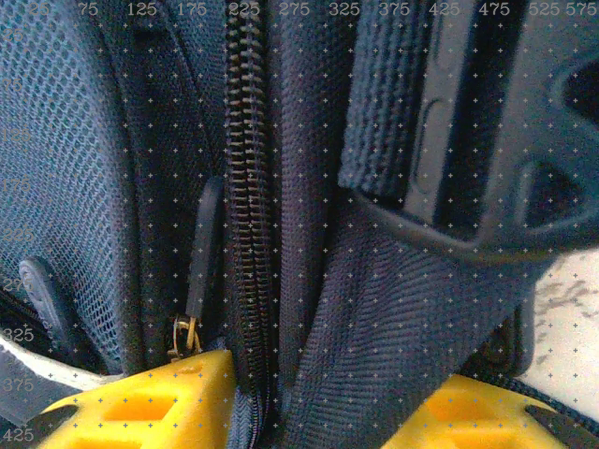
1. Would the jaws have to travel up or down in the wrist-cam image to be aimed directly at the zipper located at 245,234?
Up.
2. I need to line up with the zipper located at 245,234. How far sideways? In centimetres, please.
Left 1.2 cm.
